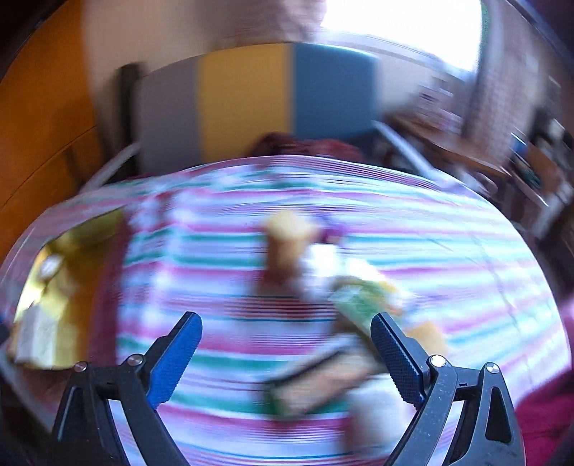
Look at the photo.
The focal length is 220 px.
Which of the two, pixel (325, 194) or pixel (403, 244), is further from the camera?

pixel (325, 194)

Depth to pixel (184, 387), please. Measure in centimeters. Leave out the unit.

17.1

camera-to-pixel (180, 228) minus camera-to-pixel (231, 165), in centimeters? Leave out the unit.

-15.2

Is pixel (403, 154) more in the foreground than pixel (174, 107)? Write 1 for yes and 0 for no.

1

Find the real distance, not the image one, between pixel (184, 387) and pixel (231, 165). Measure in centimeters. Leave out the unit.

44.2

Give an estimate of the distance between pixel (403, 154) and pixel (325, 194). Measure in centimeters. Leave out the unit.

43.1

